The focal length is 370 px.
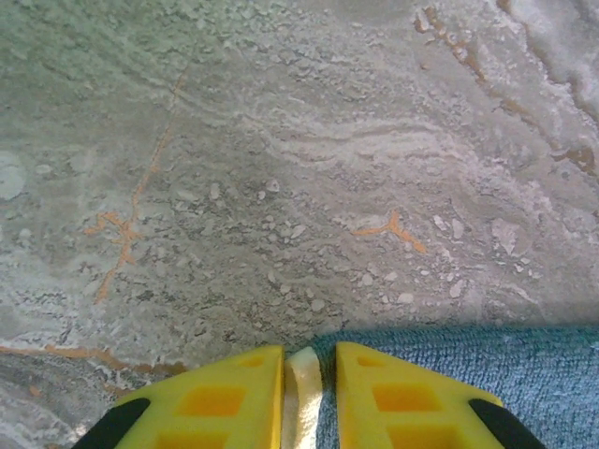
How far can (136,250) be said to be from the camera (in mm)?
84

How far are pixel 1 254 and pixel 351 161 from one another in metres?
0.082

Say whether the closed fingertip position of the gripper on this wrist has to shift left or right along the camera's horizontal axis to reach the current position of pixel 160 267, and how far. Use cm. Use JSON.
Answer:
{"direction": "left", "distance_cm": 3.5}

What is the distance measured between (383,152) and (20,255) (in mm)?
87

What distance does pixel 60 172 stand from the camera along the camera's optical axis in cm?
7.9

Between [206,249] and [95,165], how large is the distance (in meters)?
0.030

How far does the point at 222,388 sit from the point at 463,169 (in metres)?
0.081

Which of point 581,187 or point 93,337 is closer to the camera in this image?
point 93,337

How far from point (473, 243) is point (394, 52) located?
0.056 meters

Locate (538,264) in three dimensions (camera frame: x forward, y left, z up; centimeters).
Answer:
(10.8, -6.9, -1.2)

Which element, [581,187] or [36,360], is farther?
[581,187]

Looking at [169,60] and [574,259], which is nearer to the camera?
[169,60]

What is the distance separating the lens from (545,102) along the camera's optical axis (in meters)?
0.104

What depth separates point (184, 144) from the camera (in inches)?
3.31

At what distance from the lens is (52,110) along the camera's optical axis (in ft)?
0.255

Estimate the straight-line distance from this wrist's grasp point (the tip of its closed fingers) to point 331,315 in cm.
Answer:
1.3

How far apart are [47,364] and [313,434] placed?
64 millimetres

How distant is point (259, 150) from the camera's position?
0.088m

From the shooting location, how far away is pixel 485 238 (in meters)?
0.103

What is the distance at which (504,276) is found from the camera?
106mm

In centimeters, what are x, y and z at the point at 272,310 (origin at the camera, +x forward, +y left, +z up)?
(9.2, 0.8, -2.1)

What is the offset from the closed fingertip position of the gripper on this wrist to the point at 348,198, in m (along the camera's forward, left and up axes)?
(0.001, -0.010, 0.042)

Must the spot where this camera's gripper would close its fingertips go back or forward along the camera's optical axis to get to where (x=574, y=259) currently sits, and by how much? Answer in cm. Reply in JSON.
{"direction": "forward", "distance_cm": 1.7}

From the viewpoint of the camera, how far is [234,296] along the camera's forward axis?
8.9cm

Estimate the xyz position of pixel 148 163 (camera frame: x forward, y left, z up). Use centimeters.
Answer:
(8.3, 3.5, 1.4)
